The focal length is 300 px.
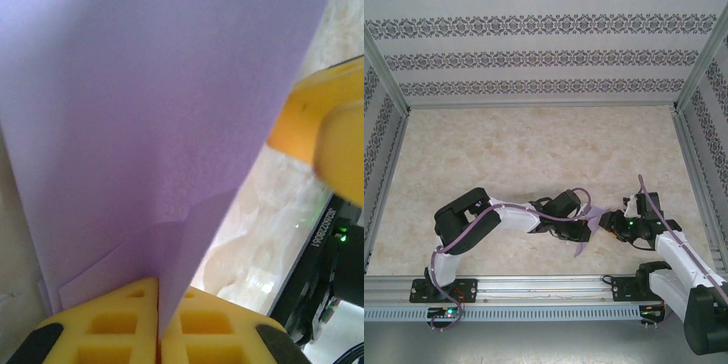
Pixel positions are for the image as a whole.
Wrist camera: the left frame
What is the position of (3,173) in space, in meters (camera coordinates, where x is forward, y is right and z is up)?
(0.059, -0.037, 0.002)

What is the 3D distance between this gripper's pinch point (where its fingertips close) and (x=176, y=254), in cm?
1.3

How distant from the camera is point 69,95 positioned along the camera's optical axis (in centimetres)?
6.9

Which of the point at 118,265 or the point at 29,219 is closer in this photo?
the point at 29,219

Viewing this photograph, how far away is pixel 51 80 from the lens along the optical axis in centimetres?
6.5

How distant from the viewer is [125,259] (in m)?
0.09

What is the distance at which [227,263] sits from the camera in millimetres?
141

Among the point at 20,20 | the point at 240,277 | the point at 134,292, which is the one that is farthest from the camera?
the point at 240,277

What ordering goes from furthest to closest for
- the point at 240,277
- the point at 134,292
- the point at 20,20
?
the point at 240,277 > the point at 134,292 > the point at 20,20

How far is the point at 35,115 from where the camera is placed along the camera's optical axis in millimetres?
63

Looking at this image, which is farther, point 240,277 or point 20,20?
point 240,277

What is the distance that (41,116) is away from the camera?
0.06m

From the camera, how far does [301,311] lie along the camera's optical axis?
0.23 m

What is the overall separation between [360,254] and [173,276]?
200 mm

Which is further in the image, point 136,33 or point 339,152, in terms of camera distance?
point 136,33

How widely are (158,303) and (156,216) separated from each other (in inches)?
1.06

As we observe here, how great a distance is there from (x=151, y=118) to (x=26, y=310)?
60 mm

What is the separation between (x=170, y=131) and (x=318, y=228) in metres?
0.20

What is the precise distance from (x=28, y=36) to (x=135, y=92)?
31mm

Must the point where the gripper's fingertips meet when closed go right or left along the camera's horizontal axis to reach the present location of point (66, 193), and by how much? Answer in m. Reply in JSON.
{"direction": "left", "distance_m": 0.021}

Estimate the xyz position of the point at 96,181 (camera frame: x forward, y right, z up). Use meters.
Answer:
(0.078, -0.023, 0.000)

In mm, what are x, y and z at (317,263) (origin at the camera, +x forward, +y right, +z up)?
(234, 102, -62)

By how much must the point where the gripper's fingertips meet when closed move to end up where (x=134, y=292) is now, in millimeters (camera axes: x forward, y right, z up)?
(-13, -6, 5)

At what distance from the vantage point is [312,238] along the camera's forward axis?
242 mm

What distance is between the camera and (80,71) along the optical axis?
0.07 metres

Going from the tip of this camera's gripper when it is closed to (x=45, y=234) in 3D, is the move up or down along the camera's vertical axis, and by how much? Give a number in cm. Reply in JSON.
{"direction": "up", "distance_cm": 2.2}

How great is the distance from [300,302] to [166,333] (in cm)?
19.1
